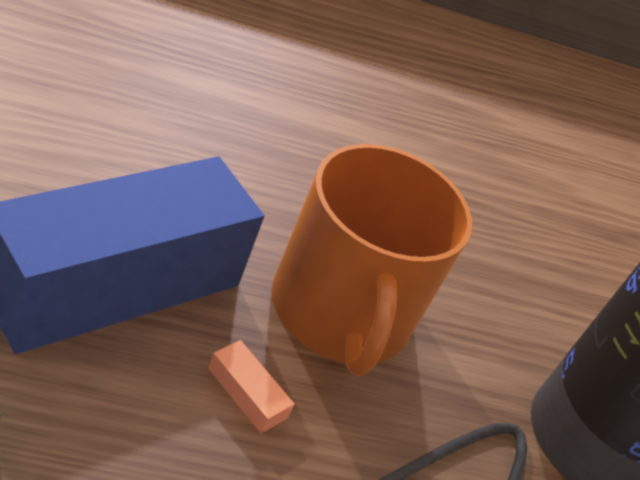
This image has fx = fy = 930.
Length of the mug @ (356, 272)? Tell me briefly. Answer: Around 12.7 centimeters, longest side.
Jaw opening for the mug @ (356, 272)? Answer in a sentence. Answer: That'd be about 8.7 centimeters.
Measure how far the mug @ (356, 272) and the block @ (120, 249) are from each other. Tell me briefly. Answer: Close to 12.2 centimeters.
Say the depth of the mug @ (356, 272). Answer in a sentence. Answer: It's 48.7 centimeters away.
